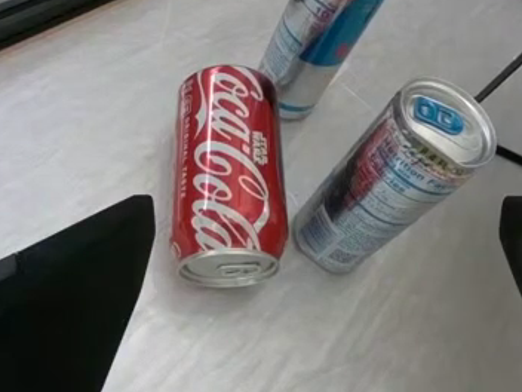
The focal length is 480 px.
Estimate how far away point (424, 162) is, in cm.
21.4
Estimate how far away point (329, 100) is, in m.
0.397
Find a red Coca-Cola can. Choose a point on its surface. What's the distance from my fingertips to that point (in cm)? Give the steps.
Where the fingertips would meet: pixel (324, 215), depth ≈ 11.0 cm
Red Coca-Cola can: pixel (232, 221), depth ≈ 23.5 cm
Ahead = object depth - fingertip depth = 23.5 - 11.0 = 12.5 cm
Right of the fingertips ≈ -3.4 cm
Down from the fingertips ≈ 2.5 cm
Distance = sqrt(ahead^2 + right^2 + down^2) = sqrt(12.5^2 + (-3.4)^2 + 2.5^2) = 13.2 cm
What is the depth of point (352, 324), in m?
0.296
